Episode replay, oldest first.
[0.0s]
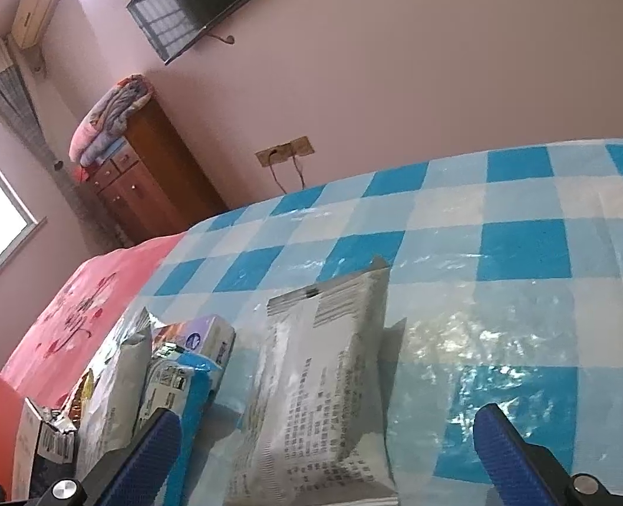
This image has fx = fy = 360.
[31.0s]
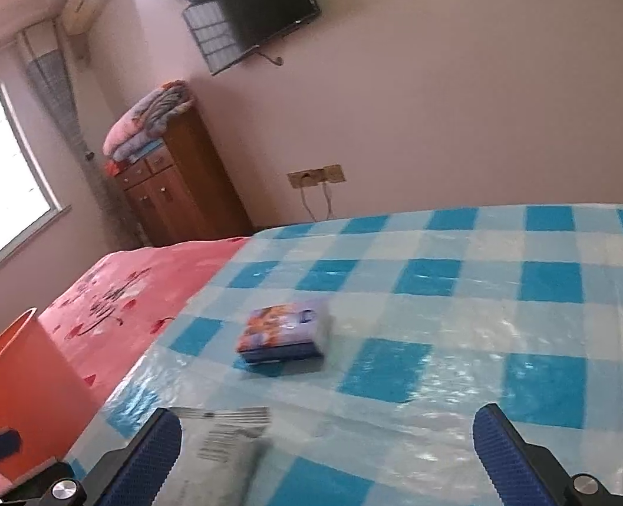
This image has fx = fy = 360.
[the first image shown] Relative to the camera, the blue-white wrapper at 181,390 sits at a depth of 17.9 cm.
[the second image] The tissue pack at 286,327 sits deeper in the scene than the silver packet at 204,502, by 11.8 cm.
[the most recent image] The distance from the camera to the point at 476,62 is 106.8 cm.
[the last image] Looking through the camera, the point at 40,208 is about 231.1 cm away.
